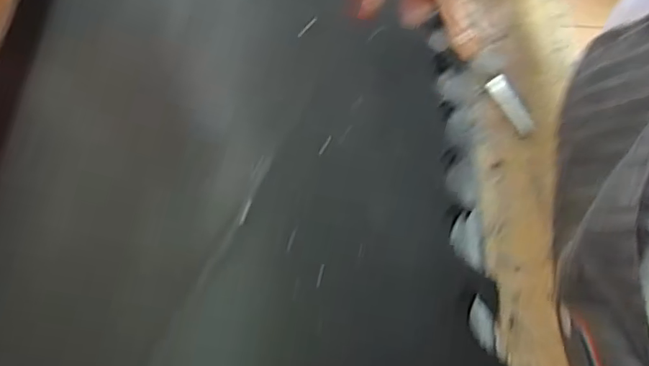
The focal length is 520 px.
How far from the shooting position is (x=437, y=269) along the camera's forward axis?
43.8 centimetres

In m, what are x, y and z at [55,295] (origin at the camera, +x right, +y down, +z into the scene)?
(-0.198, 0.083, 0.384)

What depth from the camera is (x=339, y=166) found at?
0.462 meters

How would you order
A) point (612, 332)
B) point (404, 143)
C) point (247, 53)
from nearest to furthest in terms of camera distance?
point (612, 332) → point (404, 143) → point (247, 53)

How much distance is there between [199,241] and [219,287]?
0.041 m

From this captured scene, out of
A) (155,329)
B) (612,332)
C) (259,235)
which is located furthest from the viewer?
(259,235)

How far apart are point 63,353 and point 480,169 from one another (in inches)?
14.55

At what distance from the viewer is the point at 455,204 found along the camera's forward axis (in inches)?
18.16

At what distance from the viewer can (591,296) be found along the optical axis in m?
0.276

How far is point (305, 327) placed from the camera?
16.79 inches

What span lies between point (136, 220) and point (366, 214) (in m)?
0.190

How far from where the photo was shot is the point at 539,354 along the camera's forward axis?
40.2cm

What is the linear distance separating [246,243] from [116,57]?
313mm

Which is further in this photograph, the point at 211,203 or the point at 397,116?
the point at 397,116

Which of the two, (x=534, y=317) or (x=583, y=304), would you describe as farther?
(x=534, y=317)

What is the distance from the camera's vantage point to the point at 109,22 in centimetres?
58.9

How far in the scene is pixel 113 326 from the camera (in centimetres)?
39.1

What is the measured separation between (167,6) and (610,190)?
0.504 meters

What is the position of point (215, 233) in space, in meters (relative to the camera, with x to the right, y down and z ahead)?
(-0.090, 0.042, 0.434)

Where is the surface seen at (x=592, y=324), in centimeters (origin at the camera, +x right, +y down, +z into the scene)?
(14.2, 7.5, 27.8)

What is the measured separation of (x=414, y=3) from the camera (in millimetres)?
390

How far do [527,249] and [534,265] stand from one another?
0.014 meters

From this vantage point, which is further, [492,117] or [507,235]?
[492,117]
